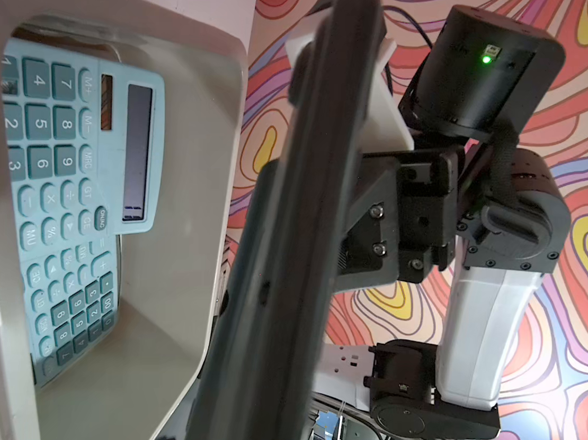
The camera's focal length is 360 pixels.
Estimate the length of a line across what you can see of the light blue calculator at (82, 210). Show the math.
Real size ≈ 23.3 cm
Endpoints: (82, 53), (82, 354)
Apparent size = 354 - 53 = 301 px
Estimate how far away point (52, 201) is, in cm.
22.8
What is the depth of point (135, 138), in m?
0.27
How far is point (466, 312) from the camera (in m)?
0.32
